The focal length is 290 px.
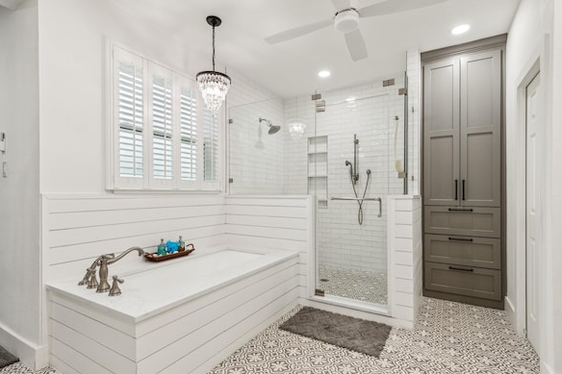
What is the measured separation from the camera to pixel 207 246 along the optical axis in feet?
10.5

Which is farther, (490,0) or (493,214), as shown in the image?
(493,214)

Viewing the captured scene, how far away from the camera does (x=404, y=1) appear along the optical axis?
1759 mm

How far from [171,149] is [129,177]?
524 millimetres

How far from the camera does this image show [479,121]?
296 centimetres

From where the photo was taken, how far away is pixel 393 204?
2.57 meters

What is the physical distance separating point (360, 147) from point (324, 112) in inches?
20.5

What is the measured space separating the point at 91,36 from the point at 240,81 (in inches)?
71.5

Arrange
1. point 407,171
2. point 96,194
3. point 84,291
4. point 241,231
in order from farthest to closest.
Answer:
point 241,231 > point 407,171 > point 96,194 > point 84,291

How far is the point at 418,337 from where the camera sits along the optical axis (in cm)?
229

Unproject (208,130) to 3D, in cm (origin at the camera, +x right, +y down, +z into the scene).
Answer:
(-82, -64, 329)

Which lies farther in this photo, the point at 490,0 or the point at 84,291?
the point at 490,0

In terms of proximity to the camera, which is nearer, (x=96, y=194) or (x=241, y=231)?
(x=96, y=194)

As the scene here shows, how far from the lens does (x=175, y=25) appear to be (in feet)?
9.01

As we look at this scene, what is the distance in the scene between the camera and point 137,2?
7.93 feet

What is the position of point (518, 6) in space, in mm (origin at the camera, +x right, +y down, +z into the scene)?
(1969, -1500, 2417)

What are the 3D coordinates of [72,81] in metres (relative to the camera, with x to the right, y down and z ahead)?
(-1.53, -0.78, 2.15)

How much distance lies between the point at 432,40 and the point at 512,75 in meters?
0.81

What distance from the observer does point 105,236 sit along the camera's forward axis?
2289 mm

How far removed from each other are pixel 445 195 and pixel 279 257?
1900 mm

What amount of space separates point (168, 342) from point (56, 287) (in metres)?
0.88

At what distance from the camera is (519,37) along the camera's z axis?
2.41m

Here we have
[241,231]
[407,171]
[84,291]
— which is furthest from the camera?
[241,231]
